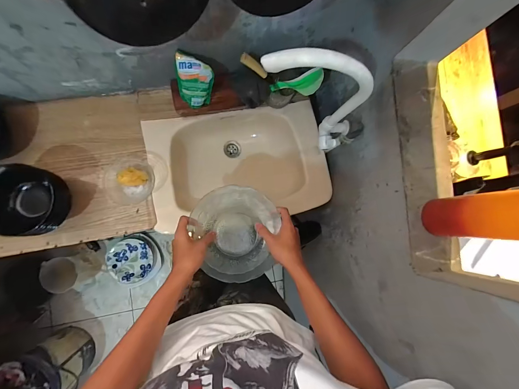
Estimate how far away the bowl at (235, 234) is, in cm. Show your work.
Opposite edges: (235, 185), (235, 282)
Actual size ≈ 23.0 cm
Size in the image = 282 - 185 = 97 px
Focal length ≈ 250 px
Distance = focal length · actual size / size in the image = 250 · 23.0 / 97 = 59.3 cm
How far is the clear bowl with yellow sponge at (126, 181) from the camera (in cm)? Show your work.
Opposite edges: (103, 181), (154, 181)
Actual size ≈ 13.6 cm
Size in the image = 154 - 103 = 51 px
Distance = focal length · actual size / size in the image = 250 · 13.6 / 51 = 66.7 cm
